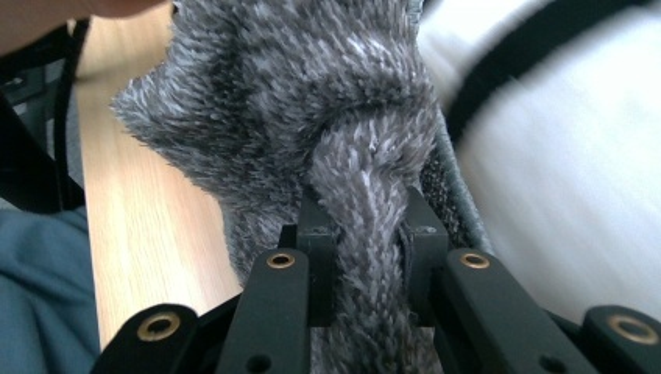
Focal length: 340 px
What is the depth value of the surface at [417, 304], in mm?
Approximately 77 millimeters
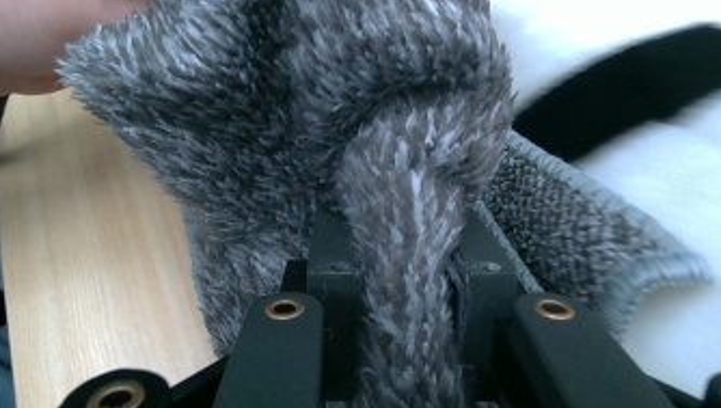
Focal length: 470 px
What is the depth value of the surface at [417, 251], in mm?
Approximately 77 millimeters
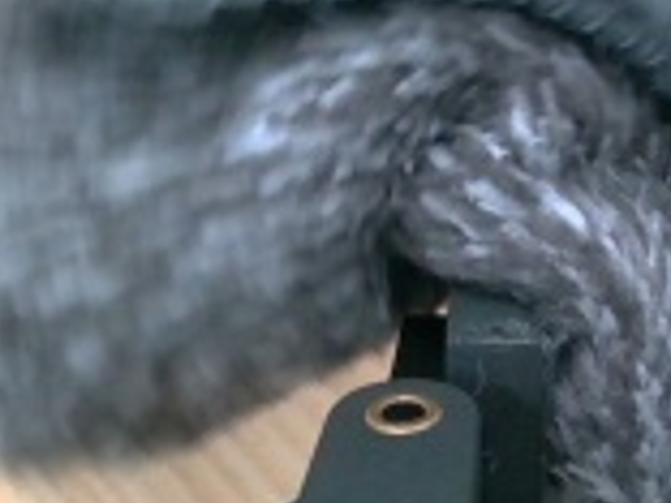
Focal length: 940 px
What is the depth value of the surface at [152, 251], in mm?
Approximately 82 millimeters
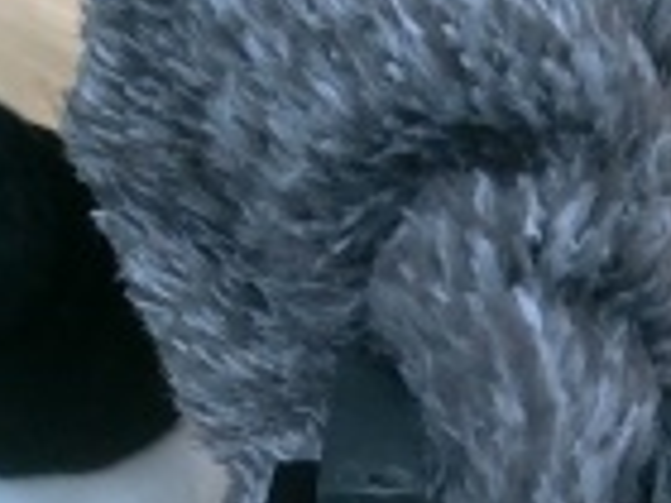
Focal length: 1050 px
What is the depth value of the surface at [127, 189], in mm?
Approximately 114 millimeters
